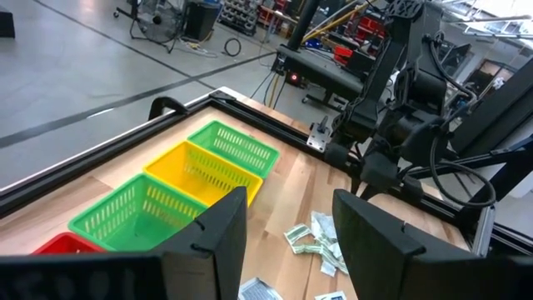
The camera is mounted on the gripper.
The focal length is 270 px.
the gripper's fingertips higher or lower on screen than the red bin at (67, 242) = Higher.
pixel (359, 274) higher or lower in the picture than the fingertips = Lower.
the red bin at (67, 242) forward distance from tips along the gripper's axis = 113 mm.
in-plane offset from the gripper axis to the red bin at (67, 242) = Left: 203 mm, down: 113 mm.
